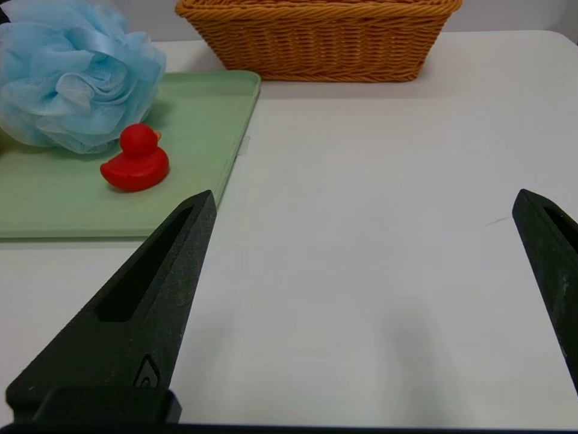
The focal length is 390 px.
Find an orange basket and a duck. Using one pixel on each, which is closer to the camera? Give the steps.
Orange basket: pixel (317, 38), depth: about 40.3 cm
Duck: pixel (134, 161), depth: about 29.7 cm
Depths: 29.7 < 40.3
Closer: duck
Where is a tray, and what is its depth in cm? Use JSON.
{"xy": [61, 211], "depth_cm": 29.1}
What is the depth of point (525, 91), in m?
0.412
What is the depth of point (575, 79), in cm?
42.9
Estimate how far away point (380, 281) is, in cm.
23.3
